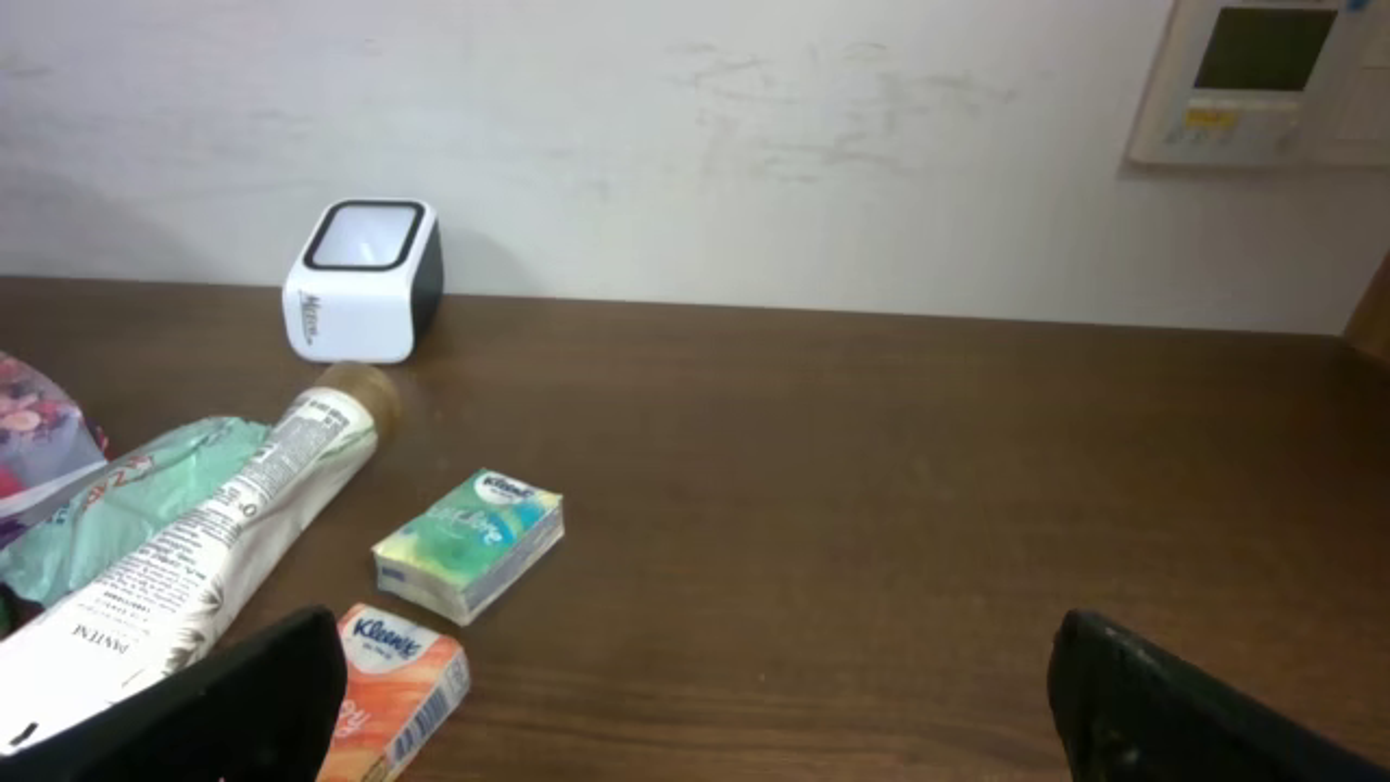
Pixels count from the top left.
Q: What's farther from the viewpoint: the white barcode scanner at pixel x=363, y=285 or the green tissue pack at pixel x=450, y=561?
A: white barcode scanner
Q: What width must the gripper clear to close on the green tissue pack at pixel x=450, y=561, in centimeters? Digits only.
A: 7.3
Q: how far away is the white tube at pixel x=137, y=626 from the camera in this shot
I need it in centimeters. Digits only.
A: 26.3
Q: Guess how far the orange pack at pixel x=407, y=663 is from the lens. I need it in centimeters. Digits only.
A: 26.3
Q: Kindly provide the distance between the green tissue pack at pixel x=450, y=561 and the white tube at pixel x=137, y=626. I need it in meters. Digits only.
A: 0.114
